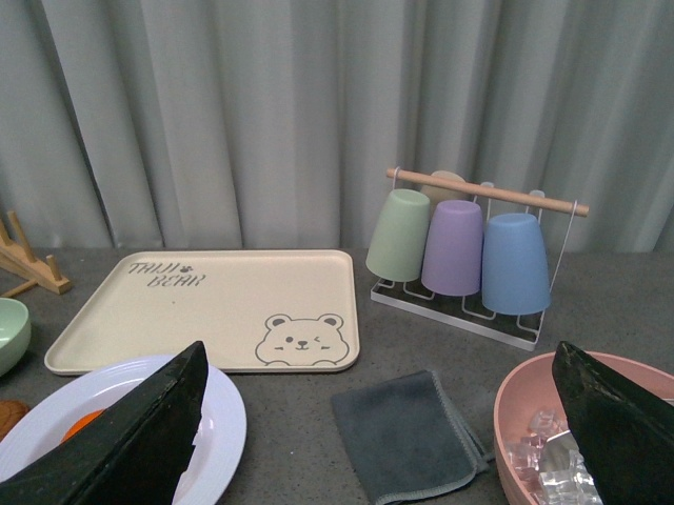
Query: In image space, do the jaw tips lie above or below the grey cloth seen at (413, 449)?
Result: above
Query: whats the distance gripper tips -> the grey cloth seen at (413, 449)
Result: 0.346 metres
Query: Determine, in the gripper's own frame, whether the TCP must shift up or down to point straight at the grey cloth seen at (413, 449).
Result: down
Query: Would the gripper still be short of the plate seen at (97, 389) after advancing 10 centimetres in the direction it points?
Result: yes
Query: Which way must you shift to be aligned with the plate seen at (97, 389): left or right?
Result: left
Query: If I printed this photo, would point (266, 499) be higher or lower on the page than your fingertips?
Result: lower
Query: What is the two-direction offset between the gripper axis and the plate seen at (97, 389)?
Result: left by 0.259 metres, down by 0.267 metres
